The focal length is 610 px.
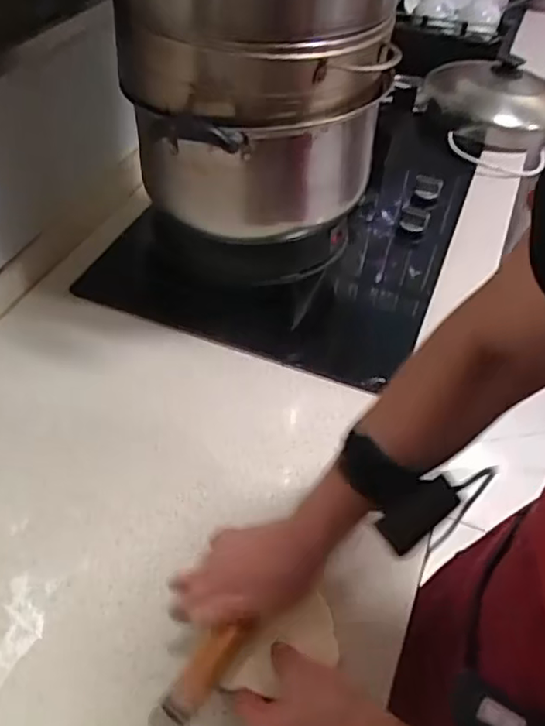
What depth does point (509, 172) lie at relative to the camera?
1078mm

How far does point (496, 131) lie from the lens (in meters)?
1.132

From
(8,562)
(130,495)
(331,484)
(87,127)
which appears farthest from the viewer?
(87,127)

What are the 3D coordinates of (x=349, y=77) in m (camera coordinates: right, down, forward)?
(0.068, -0.257, 0.568)

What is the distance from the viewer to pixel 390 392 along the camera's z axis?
0.469m

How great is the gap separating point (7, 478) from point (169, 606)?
220 mm

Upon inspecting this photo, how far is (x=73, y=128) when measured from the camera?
77.9 centimetres

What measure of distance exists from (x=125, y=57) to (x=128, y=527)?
44.6 centimetres

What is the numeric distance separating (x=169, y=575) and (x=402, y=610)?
0.207 m

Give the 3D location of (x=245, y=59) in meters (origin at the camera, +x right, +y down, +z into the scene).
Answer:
(-0.025, -0.263, 0.539)

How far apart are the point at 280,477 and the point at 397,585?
15.4 cm

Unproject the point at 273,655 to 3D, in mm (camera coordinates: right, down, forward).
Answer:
(0, 234, 479)

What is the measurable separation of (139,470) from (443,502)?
12.16 inches

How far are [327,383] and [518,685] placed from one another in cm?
38.1

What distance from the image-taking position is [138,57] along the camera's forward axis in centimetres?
57.4

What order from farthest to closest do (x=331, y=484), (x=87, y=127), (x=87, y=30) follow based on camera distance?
(x=87, y=127) → (x=87, y=30) → (x=331, y=484)

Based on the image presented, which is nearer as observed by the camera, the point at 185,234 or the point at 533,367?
the point at 533,367

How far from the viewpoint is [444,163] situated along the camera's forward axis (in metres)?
1.248

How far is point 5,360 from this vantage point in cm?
70.3

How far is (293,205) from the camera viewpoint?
70.4cm

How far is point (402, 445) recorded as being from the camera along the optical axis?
47.7 cm

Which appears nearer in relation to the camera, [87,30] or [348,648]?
[348,648]

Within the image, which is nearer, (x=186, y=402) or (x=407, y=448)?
(x=407, y=448)
